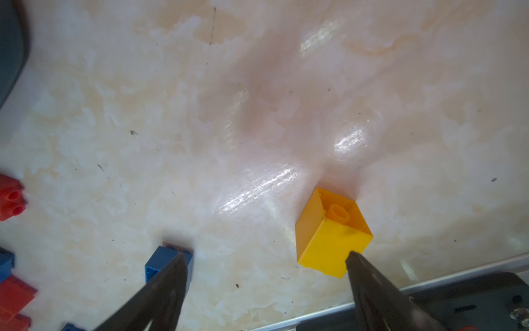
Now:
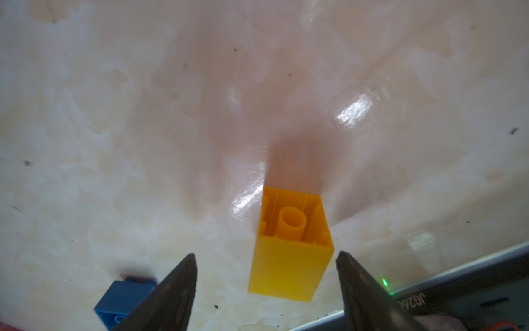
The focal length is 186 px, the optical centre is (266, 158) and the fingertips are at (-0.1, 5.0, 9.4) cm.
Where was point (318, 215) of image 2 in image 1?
[356, 213]
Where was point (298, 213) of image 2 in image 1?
[342, 210]
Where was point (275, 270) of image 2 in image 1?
[326, 247]
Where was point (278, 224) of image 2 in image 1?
[332, 214]
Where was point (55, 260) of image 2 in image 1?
[109, 219]
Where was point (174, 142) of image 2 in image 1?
[260, 141]
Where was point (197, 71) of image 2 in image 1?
[298, 96]
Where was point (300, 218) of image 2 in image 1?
[345, 213]
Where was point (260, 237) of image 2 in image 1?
[324, 220]
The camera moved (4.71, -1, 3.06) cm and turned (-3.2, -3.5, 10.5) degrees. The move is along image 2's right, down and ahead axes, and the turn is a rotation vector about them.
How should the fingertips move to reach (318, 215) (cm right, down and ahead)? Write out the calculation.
Same point in image 1: (356, 213)
Lens distortion: small
Corrected for the turn = (356, 213) rotated by (3.2, 3.5, -10.5) degrees = (377, 185)
Shift in x = 377 - 318 = 59 px
Pixels from centre = 377 - 266 = 111 px
Depth = (focal length * move right - pixels from centre * move ahead) / shift = (186 * 4.71 - 111 * 3.06) / 59 = (876.06 - 339.66) / 59 = 536.4 / 59 = 9.1 cm
Right of the camera: about 2.5 cm
Down from the camera: about 2.6 cm
From the fingertips = (right, down, depth) - fingertips = (2.5, 2.6, 9.1) - (-0.1, 5.0, 9.4) = (2.6, -2.4, -0.3) cm
Would closing now pinch that exact spot? no
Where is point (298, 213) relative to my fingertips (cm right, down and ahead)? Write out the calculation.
Same point in image 1: (342, 210)
Lens distortion: small
Corrected for the turn = (342, 210) rotated by (3.2, 3.5, -10.5) degrees = (362, 184)
Shift in x = 362 - 298 = 64 px
Pixels from centre = 362 - 266 = 96 px
Depth = (focal length * move right - pixels from centre * move ahead) / shift = (186 * 4.71 - 96 * 3.06) / 64 = (876.06 - 293.76) / 64 = 582.3 / 64 = 9.1 cm
Right of the camera: about 1.5 cm
Down from the camera: about 2.5 cm
From the fingertips = (right, down, depth) - fingertips = (1.5, 2.5, 9.1) - (-0.1, 5.0, 9.4) = (1.6, -2.5, -0.3) cm
Would closing now pinch that exact spot? no
